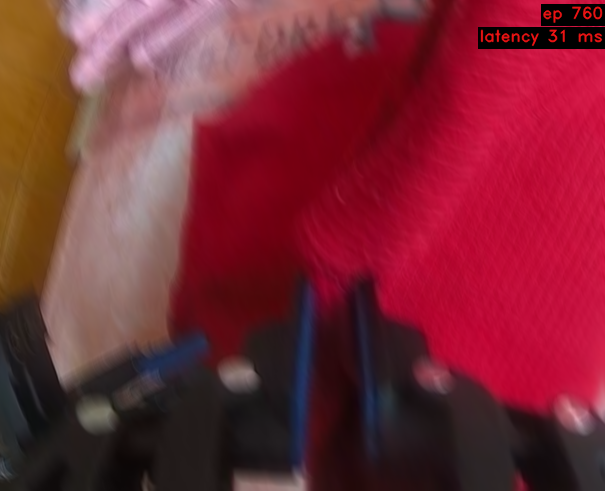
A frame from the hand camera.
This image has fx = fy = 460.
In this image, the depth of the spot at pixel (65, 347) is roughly 55.0 centimetres.
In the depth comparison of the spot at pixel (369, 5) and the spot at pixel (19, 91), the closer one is the spot at pixel (369, 5).
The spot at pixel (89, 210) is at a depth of 59.2 centimetres.
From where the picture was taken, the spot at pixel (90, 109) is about 151.9 centimetres away.
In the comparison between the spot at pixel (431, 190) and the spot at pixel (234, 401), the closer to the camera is the spot at pixel (234, 401).
